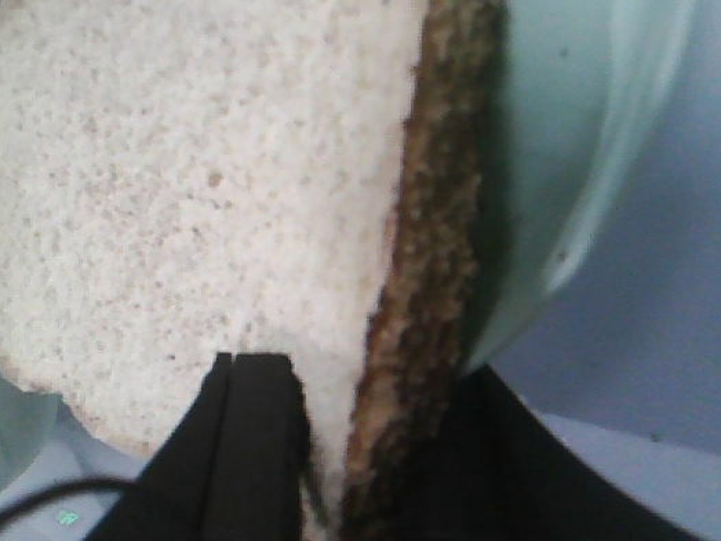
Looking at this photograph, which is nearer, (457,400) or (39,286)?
(457,400)

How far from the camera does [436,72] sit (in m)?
0.082

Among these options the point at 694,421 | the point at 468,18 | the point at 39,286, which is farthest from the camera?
the point at 39,286

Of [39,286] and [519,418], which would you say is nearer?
[519,418]

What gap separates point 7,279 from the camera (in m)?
0.156

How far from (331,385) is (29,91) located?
0.088m

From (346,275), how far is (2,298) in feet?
0.346

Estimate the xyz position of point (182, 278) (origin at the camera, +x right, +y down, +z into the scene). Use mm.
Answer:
(-32, 1, 121)

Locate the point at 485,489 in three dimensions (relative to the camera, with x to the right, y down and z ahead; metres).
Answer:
(0.015, 0.027, 0.084)

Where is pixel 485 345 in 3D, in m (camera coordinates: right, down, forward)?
(0.018, 0.011, 0.099)

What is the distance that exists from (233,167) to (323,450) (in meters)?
0.045

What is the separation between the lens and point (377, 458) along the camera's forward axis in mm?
92

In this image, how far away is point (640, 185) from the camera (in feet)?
0.335

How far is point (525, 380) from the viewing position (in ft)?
0.424

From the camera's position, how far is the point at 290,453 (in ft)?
0.294

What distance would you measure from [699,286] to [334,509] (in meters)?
0.063

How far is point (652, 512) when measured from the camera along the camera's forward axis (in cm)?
7.5

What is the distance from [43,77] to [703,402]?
131mm

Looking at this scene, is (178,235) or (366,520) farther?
(178,235)

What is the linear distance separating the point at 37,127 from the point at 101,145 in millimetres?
19

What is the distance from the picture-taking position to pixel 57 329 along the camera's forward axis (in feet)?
0.499

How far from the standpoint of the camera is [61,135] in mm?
132

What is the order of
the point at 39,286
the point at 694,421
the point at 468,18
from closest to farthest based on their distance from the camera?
the point at 468,18, the point at 694,421, the point at 39,286
